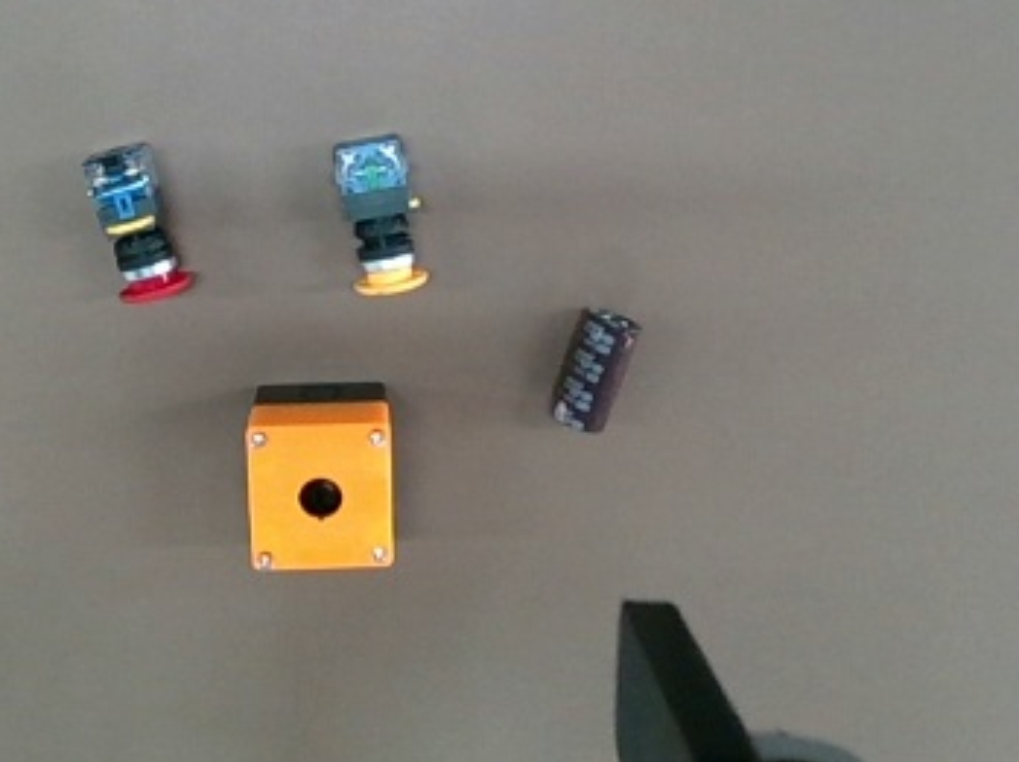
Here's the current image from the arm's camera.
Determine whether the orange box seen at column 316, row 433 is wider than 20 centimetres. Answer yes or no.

No

